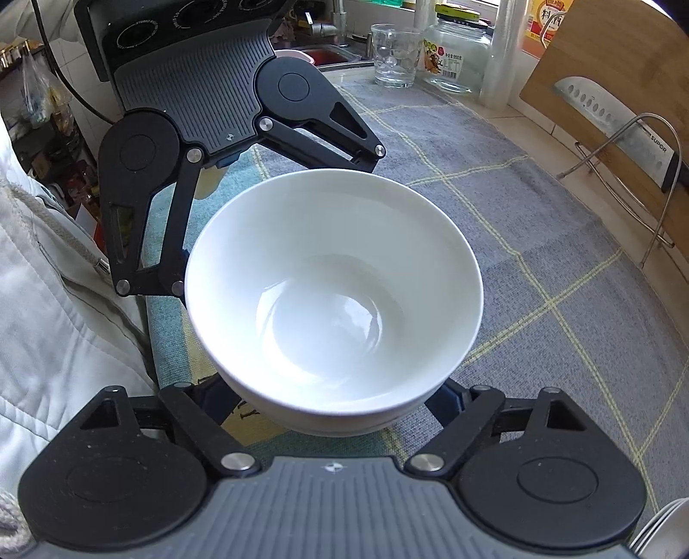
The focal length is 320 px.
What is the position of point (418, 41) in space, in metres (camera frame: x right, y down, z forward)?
(0.120, -0.366, 0.339)

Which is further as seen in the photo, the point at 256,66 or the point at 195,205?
the point at 195,205

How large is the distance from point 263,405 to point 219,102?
5.07 inches

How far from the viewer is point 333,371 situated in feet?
0.404

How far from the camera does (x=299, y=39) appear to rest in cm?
77.3

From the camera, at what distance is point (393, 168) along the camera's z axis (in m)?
0.280

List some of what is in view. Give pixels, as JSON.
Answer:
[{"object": "glass", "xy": [394, 55]}, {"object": "cleaver", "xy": [616, 112]}]

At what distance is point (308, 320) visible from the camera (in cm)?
13.5

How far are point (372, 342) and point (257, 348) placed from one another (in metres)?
0.047

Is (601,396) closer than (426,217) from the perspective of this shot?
No

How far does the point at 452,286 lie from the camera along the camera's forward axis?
0.112 meters

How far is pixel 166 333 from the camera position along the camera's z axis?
19.0 centimetres

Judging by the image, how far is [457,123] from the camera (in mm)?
340

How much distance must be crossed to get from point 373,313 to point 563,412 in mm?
86

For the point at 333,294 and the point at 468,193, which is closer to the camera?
the point at 333,294

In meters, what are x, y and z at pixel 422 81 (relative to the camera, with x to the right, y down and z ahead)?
(0.143, -0.354, 0.426)

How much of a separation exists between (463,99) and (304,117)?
40.0cm

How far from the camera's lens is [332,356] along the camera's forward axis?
0.416 feet
